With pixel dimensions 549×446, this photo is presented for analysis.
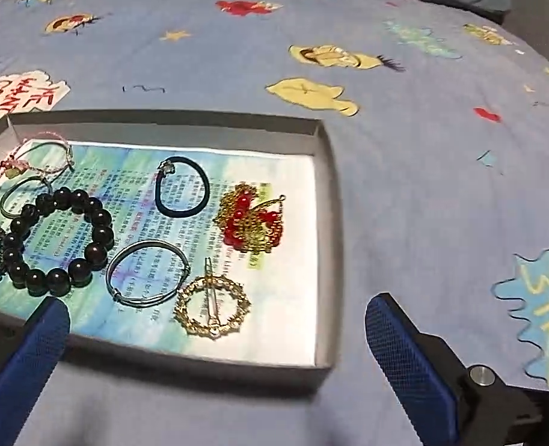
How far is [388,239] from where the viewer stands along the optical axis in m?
0.240

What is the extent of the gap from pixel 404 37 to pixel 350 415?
616 mm

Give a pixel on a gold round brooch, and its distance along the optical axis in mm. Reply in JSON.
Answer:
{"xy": [213, 304], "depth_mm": 199}

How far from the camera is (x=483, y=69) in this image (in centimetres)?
51.6

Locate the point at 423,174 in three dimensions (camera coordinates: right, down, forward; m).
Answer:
(0.127, -0.038, 0.294)

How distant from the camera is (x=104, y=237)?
0.215m

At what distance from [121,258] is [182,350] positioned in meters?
0.074

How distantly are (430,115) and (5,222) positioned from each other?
41.9 cm

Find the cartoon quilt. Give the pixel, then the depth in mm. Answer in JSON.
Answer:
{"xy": [429, 140], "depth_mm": 334}

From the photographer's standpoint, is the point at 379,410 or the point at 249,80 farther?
the point at 249,80

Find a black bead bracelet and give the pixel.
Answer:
[59,234]

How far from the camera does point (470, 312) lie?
20.5 cm

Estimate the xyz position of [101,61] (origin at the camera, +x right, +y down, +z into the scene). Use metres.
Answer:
(-0.226, -0.217, 0.420)

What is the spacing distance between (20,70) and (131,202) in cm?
35.3

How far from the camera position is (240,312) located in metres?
0.196

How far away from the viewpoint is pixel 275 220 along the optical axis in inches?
9.47

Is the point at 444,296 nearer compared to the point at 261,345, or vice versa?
the point at 261,345

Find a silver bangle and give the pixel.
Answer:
(150, 274)

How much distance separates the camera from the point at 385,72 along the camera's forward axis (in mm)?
447

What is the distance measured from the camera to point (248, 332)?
0.188 m

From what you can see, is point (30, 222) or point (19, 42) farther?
point (19, 42)
